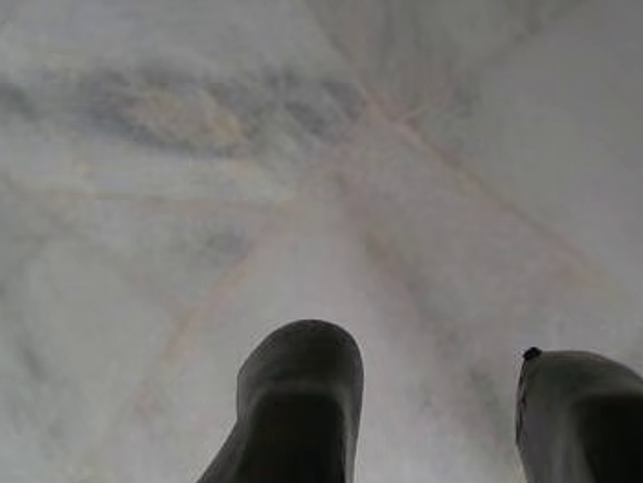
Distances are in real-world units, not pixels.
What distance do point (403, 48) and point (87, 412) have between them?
0.43m

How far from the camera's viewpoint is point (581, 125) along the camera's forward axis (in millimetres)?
624

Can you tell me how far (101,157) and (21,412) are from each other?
9.77 inches

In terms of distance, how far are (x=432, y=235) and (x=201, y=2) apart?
0.30m

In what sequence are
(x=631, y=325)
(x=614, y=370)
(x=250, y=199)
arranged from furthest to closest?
(x=250, y=199) > (x=631, y=325) > (x=614, y=370)

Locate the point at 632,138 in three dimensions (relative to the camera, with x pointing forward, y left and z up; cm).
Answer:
(61.4, -26.1, 8.6)

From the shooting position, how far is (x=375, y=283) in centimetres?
64.6

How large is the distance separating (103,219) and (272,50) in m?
0.22

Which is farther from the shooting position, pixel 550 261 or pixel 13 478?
pixel 13 478

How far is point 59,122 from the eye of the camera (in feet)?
2.35

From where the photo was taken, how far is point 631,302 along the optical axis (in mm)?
603

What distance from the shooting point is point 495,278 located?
0.63m

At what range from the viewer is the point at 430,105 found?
65.0 centimetres

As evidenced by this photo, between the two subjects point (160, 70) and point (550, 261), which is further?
point (160, 70)

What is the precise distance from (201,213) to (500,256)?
26.7 cm

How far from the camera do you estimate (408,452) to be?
0.63 meters

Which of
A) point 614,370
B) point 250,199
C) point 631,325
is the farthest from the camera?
point 250,199

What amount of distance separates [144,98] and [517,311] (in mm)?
385

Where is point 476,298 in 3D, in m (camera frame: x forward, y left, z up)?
(0.629, -0.133, -0.049)

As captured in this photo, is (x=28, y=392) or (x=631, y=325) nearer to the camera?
(x=631, y=325)

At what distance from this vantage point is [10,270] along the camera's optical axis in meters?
0.72

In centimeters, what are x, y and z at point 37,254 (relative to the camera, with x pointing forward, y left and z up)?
(71.1, 26.2, -1.3)

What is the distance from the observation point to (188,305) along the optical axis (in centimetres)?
67.7
